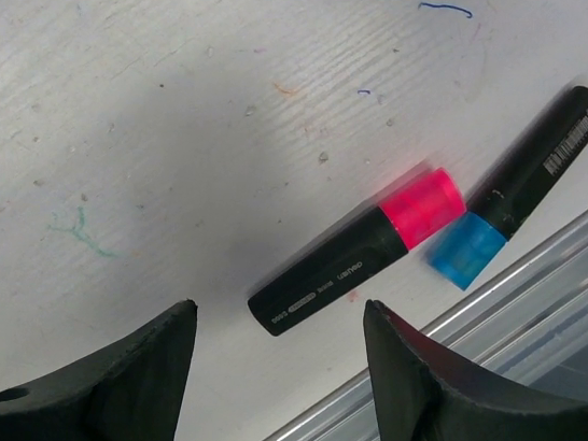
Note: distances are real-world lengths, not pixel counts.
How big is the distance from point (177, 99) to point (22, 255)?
0.085 metres

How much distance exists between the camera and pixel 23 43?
139 millimetres

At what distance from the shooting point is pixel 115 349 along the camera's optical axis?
0.326 feet

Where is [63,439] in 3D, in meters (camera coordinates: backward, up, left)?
(-0.063, -0.033, 0.035)

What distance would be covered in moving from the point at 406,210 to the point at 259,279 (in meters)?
0.072

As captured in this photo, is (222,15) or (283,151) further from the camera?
(283,151)

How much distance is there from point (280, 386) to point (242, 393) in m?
0.020

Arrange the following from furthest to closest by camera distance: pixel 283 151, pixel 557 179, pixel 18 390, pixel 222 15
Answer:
pixel 557 179 > pixel 283 151 > pixel 222 15 > pixel 18 390

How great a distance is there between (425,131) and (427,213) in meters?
0.036

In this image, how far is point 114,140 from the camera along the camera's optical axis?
0.511 ft

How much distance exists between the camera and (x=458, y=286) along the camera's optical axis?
0.201m

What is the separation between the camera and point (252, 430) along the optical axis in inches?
8.87

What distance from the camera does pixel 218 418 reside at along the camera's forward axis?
216mm

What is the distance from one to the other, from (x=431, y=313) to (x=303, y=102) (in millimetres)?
132

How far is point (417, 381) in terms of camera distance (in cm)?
8.5

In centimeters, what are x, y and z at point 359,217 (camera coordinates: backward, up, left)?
(-19.0, 0.1, -3.0)

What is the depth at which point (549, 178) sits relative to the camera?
19.0 centimetres

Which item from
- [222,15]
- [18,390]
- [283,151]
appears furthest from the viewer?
[283,151]

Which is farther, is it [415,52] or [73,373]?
[415,52]

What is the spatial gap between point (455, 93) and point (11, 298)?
20.2cm

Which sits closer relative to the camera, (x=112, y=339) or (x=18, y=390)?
(x=18, y=390)

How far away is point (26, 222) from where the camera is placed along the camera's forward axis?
15.9 cm

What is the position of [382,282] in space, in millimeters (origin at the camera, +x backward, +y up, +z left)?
(-208, -31, -44)
